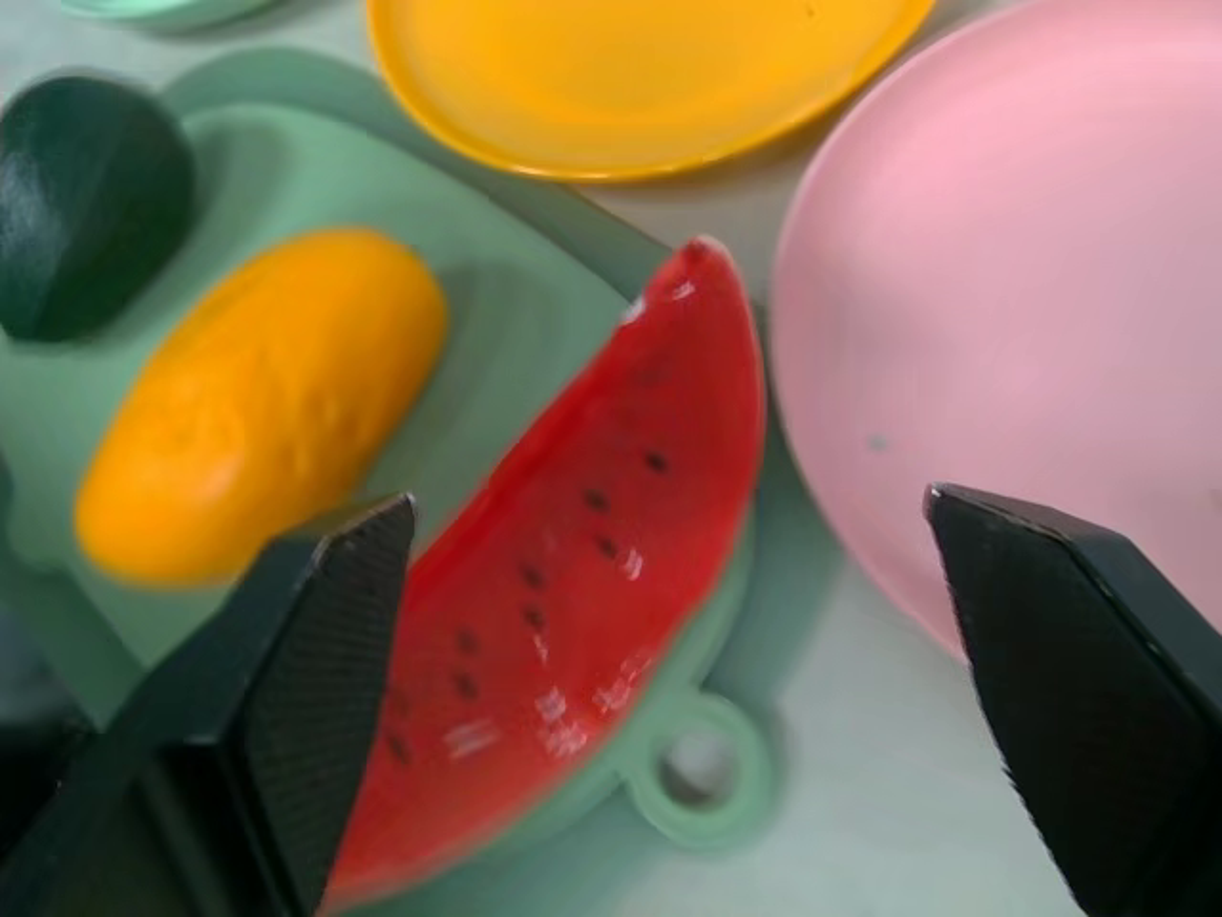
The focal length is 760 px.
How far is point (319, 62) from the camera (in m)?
0.272
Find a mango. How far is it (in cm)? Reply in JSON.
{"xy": [252, 425], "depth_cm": 17.0}
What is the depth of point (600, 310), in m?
0.215
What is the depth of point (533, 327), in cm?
21.8
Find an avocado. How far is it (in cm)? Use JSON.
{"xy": [96, 163], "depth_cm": 22.1}
